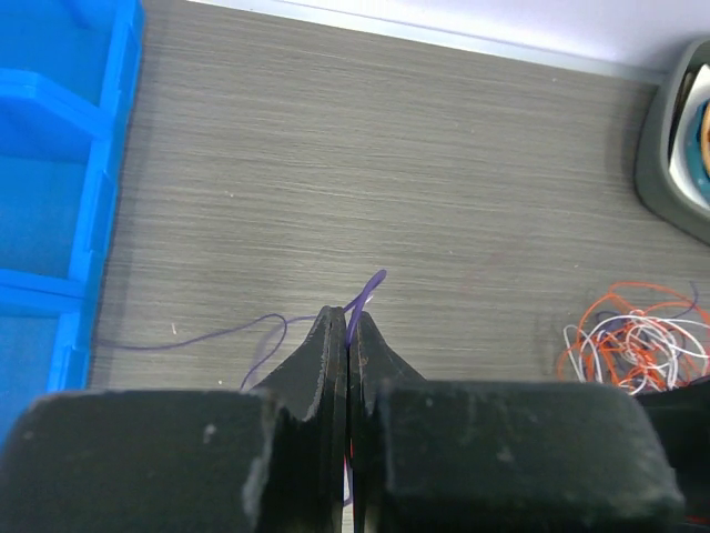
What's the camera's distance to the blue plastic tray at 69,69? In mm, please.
443 mm
